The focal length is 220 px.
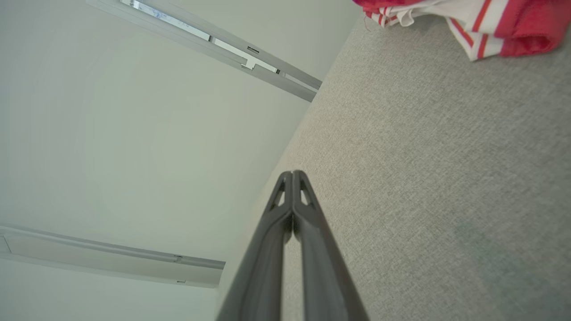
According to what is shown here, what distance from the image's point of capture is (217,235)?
3.551 feet

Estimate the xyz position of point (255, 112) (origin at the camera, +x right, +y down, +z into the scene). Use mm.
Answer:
(-98, -160, 757)

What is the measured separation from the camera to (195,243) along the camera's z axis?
1.094m

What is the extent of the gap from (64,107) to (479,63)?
38.49 inches

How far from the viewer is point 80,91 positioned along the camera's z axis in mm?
644

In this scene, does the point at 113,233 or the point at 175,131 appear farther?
the point at 113,233

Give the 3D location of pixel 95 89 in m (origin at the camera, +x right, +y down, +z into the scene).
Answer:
(-0.571, -0.209, 0.649)

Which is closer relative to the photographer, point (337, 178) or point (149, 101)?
point (337, 178)

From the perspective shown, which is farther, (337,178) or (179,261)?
(179,261)

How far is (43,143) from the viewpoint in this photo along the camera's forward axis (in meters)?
0.718

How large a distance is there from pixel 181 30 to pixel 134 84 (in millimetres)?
226

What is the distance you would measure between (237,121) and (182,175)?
322 mm

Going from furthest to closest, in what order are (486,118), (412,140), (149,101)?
(149,101) > (412,140) > (486,118)

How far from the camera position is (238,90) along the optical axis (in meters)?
0.710

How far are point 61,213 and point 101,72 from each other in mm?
681

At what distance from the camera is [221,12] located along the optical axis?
589mm

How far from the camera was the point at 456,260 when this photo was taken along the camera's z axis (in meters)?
0.125

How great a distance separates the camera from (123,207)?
91.1 centimetres

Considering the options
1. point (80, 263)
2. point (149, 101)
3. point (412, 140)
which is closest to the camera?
point (412, 140)

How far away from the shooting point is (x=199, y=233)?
1060 millimetres

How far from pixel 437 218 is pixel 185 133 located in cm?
77.9

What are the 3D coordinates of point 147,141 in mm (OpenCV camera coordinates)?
(-479, -58, 765)

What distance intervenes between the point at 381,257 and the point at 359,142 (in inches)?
4.43
